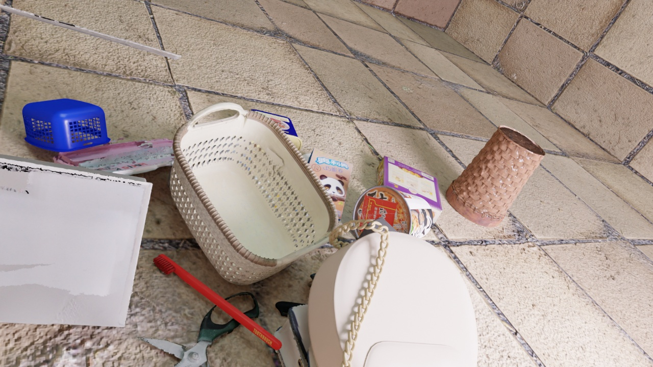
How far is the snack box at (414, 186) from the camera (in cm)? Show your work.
Opposite edges: (379, 164), (442, 206)
Actual size ≈ 17.3 cm
Size in the image = √((442 − 379)² + (206 − 164)²) = 76 px
Focal length ≈ 470 px
Distance = focal length × actual size ÷ size in the image = 470 × 17.3 ÷ 76 = 107.0 cm
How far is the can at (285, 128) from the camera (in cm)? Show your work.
Opposite edges: (251, 109), (300, 149)
Actual size ≈ 13.5 cm
Size in the image = √((300 − 251)² + (149 − 109)²) = 63 px
Distance = focal length × actual size ÷ size in the image = 470 × 13.5 ÷ 63 = 100.7 cm
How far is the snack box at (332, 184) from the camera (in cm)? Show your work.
Opposite edges: (304, 153), (341, 219)
Actual size ≈ 14.4 cm
Size in the image = √((341 − 304)² + (219 − 153)²) = 76 px
Distance = focal length × actual size ÷ size in the image = 470 × 14.4 ÷ 76 = 89.1 cm
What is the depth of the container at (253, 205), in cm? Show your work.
Opposite edges: (194, 114), (289, 265)
Actual size ≈ 25.5 cm
Size in the image = √((289 − 194)² + (265 − 114)²) = 178 px
Distance = focal length × actual size ÷ size in the image = 470 × 25.5 ÷ 178 = 67.3 cm
